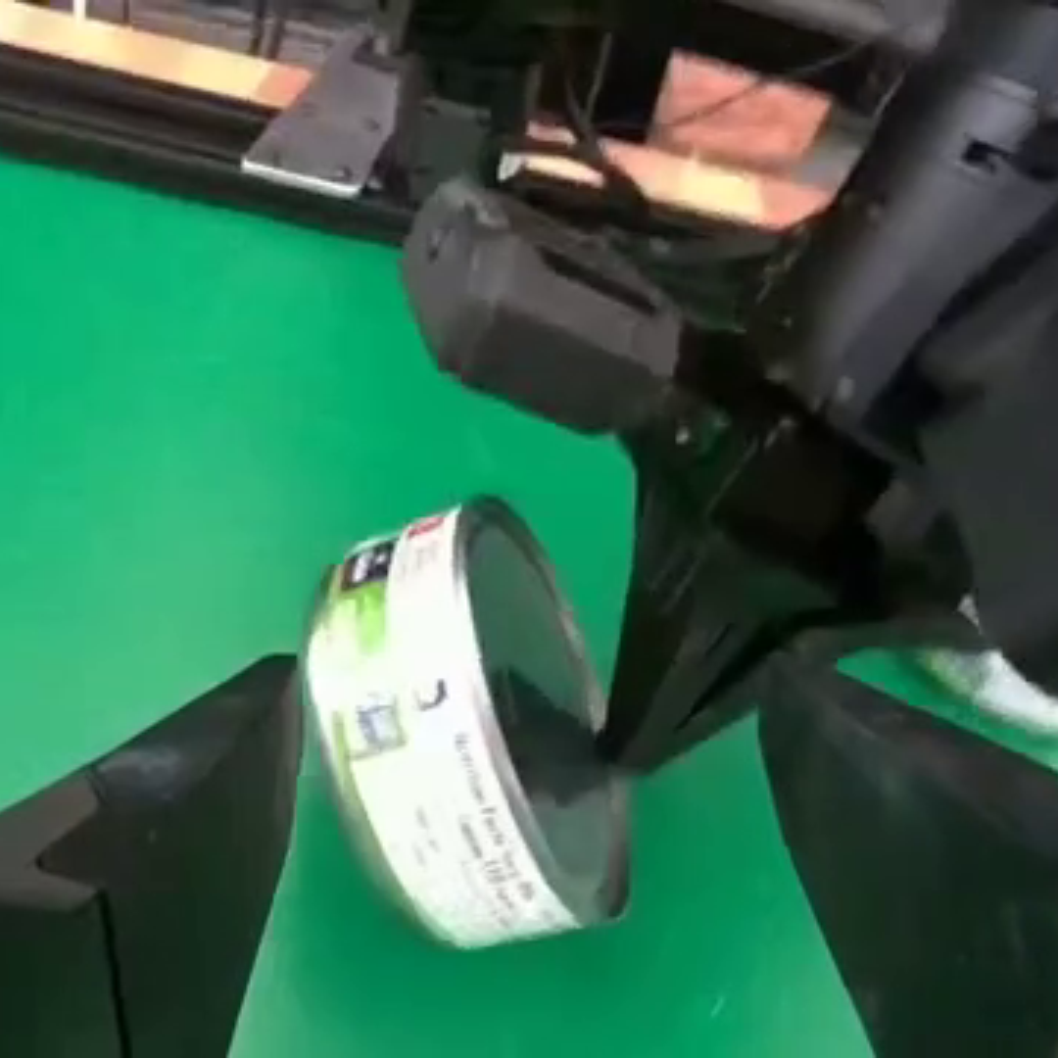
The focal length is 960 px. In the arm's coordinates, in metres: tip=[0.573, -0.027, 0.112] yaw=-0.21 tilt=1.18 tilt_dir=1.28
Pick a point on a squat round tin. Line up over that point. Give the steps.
Squat round tin: pixel (459, 730)
Spot straight below the gripper: (379, 1050)
Offset right in the image ≈ 0.001 m
Offset up in the image ≈ 0.022 m
Image right, in the arm's axes = (cos(yaw), sin(yaw)) = (cos(-0.21), sin(-0.21)) = (0.978, -0.208)
Image up, in the arm's axes = (-sin(yaw), cos(yaw)) = (0.208, 0.978)
Move = offset right * image right + offset up * image up = 0.001 * (0.978, -0.208) + 0.022 * (0.208, 0.978) = (0.006, 0.021) m
New position = tip + move = (0.573, -0.027) + (0.006, 0.021) = (0.579, -0.006) m
Distance to move = sqrt(0.006^2 + 0.021^2) = 0.022 m
Lined up already (within 0.02 m)? 0.022 >= 0.02, so no
